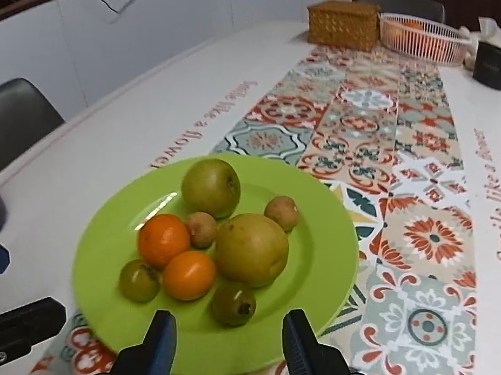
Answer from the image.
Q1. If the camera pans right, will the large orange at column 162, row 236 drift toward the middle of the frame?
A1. no

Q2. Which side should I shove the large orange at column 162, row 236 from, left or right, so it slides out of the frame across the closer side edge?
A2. right

